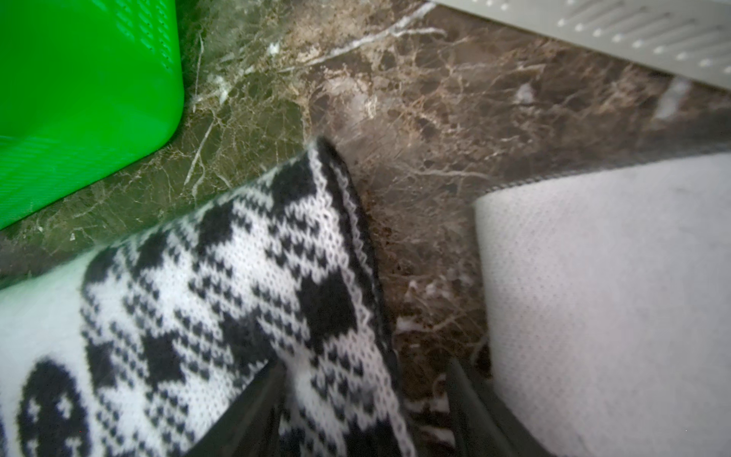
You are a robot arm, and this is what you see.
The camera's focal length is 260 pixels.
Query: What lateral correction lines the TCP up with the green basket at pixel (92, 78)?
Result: left: 13.0 cm
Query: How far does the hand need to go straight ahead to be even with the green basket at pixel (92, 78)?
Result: approximately 7.6 cm
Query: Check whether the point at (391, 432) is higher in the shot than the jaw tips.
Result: no
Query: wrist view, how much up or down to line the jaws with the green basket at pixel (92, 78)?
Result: up: 9.4 cm
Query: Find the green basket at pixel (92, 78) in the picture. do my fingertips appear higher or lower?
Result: lower
